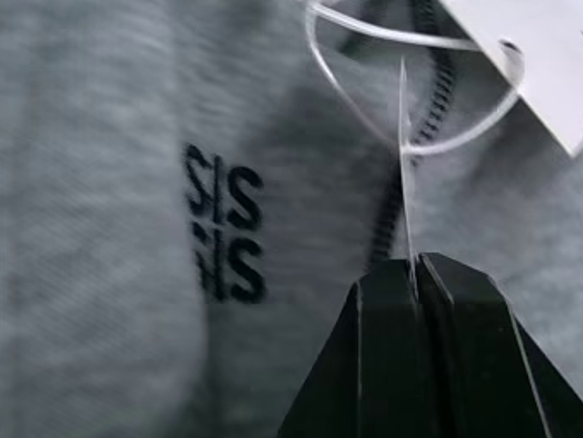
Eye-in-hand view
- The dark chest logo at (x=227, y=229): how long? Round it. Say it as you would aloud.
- Two centimetres
